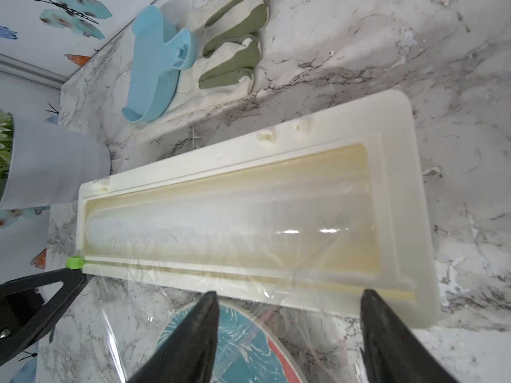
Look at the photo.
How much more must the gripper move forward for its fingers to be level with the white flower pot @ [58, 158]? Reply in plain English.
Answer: 24.1 cm along the approach axis.
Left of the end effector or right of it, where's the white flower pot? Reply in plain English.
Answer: Should be left.
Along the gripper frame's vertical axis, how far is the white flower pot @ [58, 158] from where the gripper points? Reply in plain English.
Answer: Move 4.3 cm down.
